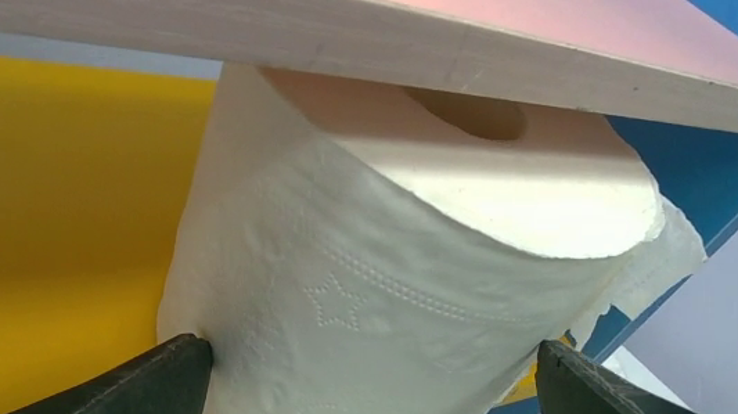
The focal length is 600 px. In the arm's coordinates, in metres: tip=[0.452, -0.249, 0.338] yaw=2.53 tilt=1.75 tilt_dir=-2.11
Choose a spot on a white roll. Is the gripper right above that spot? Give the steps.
White roll: at (378, 273)
Spot straight below the gripper: (369, 349)
Offset right in the picture ≈ -0.013 m
Offset up in the picture ≈ -0.019 m (measured in the arm's xy plane; from this camera angle, the point appears above the landing spot)
Picture right, in the arm's axes = (cos(yaw), sin(yaw)) = (cos(2.53), sin(2.53)) = (-0.819, 0.574)
Picture up, in the arm's axes = (-sin(yaw), cos(yaw)) = (-0.574, -0.819)
Move = offset right × picture right + offset up × picture up = -0.013 × (-0.819, 0.574) + (-0.019) × (-0.574, -0.819) = (0.022, 0.008) m
Target = tip + move = (0.452, -0.249) + (0.022, 0.008) = (0.474, -0.241) m
Length of the move = √(0.022² + 0.008²) = 0.023 m
Lined up (within 0.02 m)? 0.023 ≥ 0.02, so no
